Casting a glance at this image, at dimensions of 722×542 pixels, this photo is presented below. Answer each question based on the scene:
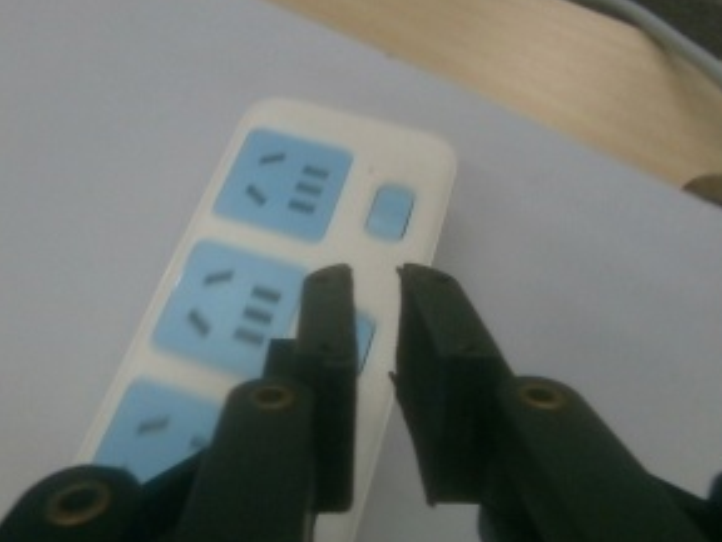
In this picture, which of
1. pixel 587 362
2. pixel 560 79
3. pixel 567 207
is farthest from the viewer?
pixel 560 79

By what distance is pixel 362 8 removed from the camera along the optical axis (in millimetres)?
271

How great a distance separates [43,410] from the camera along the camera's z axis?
160 millimetres

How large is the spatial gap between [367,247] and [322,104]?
0.084 m

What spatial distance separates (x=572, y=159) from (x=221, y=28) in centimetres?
15.3

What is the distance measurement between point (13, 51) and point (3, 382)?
0.467ft

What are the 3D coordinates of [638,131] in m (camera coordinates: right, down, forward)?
(0.122, -0.061, 0.247)

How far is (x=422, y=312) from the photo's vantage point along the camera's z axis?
87mm

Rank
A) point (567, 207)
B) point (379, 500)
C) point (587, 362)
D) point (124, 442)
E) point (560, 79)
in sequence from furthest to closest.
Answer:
point (560, 79) → point (567, 207) → point (587, 362) → point (379, 500) → point (124, 442)

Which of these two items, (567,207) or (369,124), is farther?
(567,207)

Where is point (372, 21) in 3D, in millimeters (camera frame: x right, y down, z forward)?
(5, -123, 268)

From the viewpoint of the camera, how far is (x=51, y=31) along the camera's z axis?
8.80 inches

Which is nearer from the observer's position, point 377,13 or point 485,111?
point 485,111

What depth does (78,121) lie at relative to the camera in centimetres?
20.5

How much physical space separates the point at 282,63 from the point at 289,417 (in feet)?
0.619

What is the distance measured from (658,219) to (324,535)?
0.160 metres

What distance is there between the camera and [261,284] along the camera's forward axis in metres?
0.150

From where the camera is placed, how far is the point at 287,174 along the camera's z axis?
165 mm

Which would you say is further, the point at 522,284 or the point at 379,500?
the point at 522,284

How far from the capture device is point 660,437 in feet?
0.556

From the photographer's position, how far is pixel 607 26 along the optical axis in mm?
274

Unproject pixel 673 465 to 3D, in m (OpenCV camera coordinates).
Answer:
(0.092, 0.058, 0.166)
